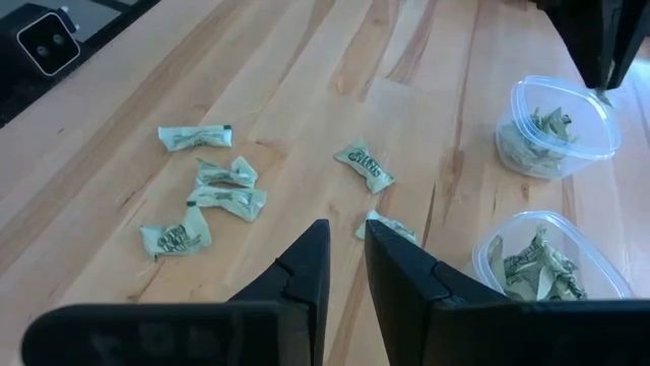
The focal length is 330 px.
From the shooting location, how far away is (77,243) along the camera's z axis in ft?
0.77

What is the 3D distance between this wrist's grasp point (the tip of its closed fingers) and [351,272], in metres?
0.15

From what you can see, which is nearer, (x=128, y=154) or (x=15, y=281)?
(x=15, y=281)

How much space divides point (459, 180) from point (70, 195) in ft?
1.06

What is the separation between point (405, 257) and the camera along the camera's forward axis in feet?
0.26

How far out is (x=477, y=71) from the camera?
39.3 cm

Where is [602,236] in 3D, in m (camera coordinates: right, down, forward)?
(0.248, 0.049, 0.289)

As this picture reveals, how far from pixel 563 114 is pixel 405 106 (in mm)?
146

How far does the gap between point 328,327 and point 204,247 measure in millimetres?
106

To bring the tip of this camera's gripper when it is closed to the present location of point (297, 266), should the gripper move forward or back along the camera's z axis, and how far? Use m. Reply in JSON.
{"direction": "back", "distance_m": 0.037}

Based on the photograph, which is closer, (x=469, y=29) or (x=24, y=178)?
(x=24, y=178)

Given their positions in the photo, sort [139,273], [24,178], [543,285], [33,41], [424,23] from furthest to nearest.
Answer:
[424,23] > [33,41] > [24,178] > [139,273] > [543,285]

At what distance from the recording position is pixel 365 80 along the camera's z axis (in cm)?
36.1

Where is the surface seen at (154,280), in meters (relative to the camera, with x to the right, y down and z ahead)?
(-0.116, 0.068, 0.227)

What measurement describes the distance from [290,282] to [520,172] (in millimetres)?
319

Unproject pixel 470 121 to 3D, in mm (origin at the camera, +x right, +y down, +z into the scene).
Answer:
(156, -63, 347)

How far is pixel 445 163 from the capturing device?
1.026 ft

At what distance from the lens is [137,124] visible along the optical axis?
29.4 cm

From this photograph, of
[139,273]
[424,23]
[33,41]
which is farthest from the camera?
[424,23]

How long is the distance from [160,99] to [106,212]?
0.12 meters

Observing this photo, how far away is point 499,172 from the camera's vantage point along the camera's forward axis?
0.31 metres

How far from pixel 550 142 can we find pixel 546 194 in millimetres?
63

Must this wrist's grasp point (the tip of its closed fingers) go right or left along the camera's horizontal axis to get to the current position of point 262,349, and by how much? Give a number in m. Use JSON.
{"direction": "left", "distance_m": 0.017}

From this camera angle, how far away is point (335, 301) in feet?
0.77

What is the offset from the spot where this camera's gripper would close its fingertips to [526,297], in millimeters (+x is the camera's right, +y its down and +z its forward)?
(117, 54, 95)

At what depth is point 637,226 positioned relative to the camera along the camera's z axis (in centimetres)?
30.0
